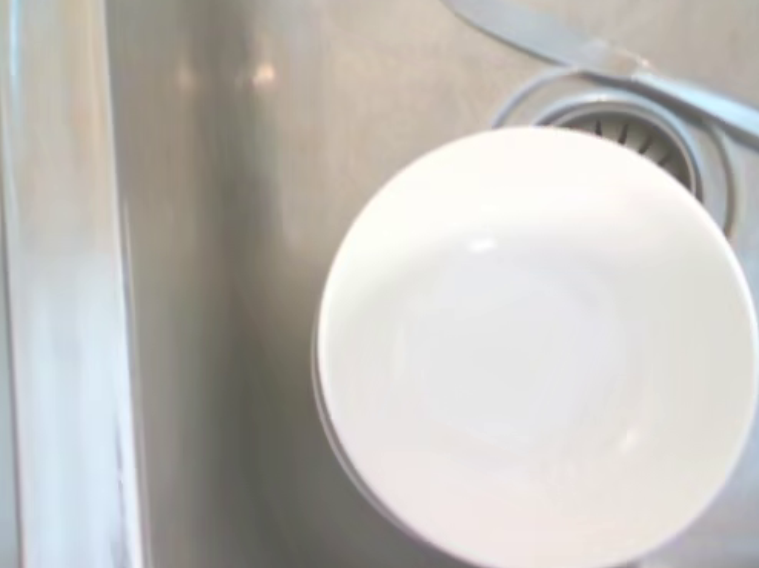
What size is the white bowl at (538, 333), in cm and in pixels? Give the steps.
True span ~ 15.4 cm
Opposite edges: (328, 282), (751, 422)
Apparent span = sqrt((751 - 328)**2 + (422 - 282)**2) = 446 px
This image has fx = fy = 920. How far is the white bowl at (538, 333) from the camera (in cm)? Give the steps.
Distance = focal length * true span / apparent span = 920 * 15.4 / 446 = 31.8 cm
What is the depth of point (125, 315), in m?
0.230
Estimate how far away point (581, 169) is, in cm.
33.0
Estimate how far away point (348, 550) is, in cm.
42.3
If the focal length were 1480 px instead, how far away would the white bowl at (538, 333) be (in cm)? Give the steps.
Distance = focal length * true span / apparent span = 1480 * 15.4 / 446 = 51.1 cm
